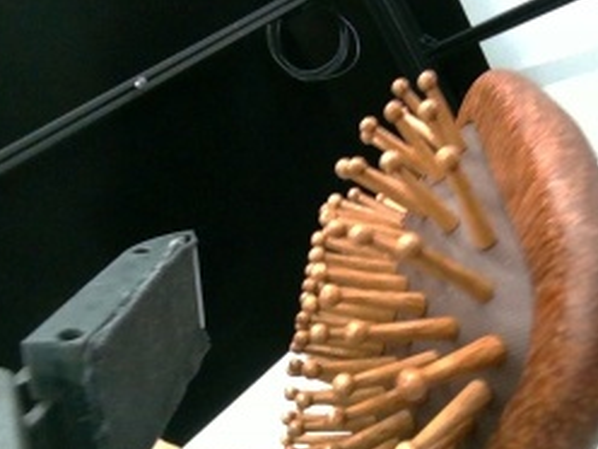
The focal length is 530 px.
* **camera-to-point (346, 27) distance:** 1.54 m
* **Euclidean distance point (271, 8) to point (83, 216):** 0.72 m
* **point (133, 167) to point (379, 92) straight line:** 0.74 m
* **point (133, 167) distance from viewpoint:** 1.31 m
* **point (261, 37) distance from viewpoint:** 1.46 m
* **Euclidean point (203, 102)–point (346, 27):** 0.49 m
